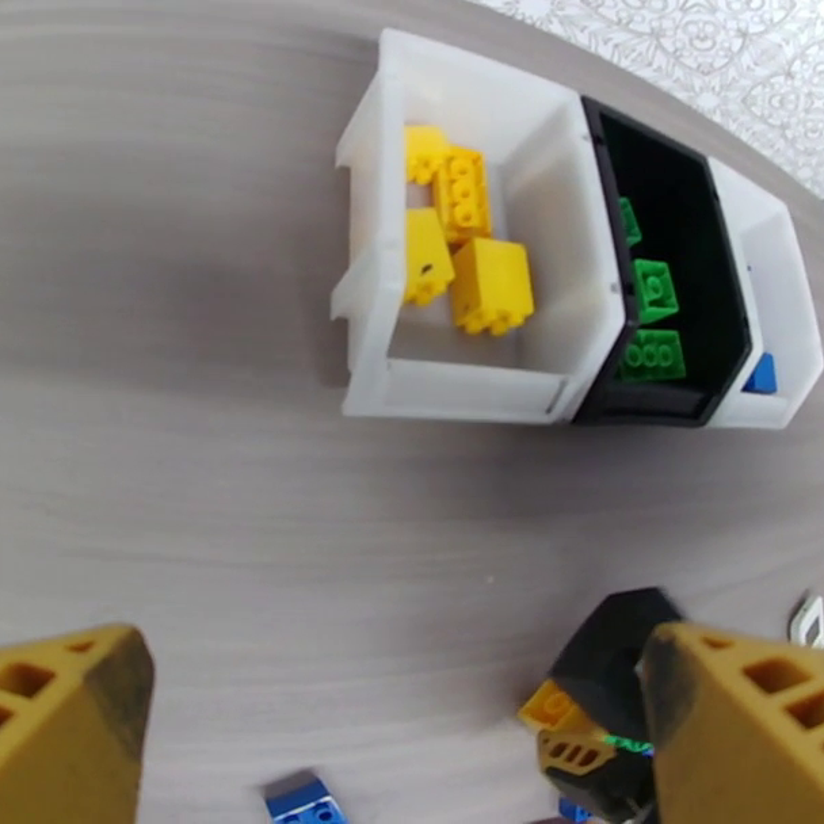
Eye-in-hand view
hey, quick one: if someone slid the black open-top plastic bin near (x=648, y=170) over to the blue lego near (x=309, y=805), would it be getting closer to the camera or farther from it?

closer

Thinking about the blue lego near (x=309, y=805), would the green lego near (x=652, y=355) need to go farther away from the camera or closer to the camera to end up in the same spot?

closer

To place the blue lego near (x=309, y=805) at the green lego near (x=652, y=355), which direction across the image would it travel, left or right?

right

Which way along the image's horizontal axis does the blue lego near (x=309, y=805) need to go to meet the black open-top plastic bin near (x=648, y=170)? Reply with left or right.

right

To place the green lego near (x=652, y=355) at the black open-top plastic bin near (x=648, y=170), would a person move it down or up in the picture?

up

